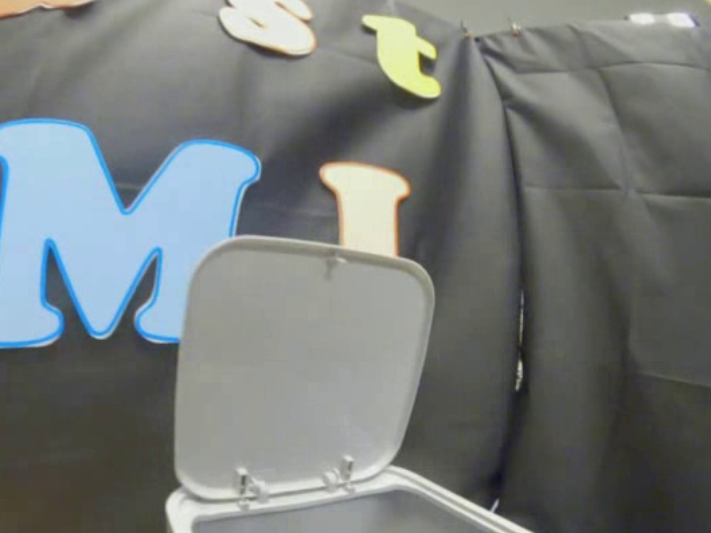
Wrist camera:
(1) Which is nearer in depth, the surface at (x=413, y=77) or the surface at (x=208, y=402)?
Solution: The surface at (x=208, y=402)
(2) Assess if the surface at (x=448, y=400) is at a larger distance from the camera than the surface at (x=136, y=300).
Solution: Yes
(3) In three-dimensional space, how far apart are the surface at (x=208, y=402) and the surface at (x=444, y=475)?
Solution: 77cm
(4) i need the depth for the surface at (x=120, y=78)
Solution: 53cm
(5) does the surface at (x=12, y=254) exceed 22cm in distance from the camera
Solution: Yes
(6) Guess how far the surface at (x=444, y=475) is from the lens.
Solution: 84cm
